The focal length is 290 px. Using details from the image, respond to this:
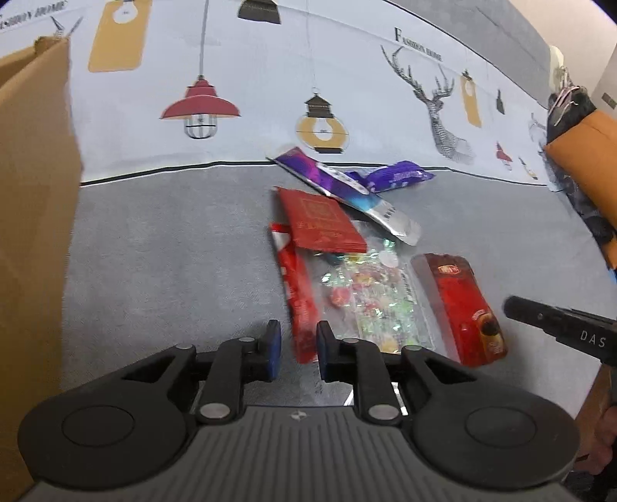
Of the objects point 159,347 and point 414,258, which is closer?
point 159,347

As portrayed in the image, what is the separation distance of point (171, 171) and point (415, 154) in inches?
12.20

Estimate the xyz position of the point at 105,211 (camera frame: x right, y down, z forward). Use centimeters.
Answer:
(-15.4, -3.7, 18.5)

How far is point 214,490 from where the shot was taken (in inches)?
1.42

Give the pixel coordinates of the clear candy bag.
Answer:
[370, 297]

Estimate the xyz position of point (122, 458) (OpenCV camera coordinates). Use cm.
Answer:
(-3.6, 3.9, 3.8)

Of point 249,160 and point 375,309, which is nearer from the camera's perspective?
point 375,309

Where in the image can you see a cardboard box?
[35,232]

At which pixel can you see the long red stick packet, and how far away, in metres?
(299, 305), 0.179 metres

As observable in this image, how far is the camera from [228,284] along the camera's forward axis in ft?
0.589

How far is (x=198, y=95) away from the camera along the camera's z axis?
0.244 metres

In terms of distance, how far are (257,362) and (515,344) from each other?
256 millimetres

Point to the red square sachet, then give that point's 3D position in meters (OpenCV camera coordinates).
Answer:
[322, 220], at (0.015, -0.028, 0.207)

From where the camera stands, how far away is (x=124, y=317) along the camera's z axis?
145 millimetres

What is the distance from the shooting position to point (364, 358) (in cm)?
9.0

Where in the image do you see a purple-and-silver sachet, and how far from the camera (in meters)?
(347,189), 0.248 meters

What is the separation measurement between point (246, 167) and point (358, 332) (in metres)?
0.174

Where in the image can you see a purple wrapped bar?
(397, 178)

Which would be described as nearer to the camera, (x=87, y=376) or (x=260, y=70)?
(x=87, y=376)

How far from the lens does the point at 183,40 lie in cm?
22.5

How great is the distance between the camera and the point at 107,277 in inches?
6.14

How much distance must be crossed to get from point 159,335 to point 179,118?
0.205 meters

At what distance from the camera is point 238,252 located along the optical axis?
196 millimetres
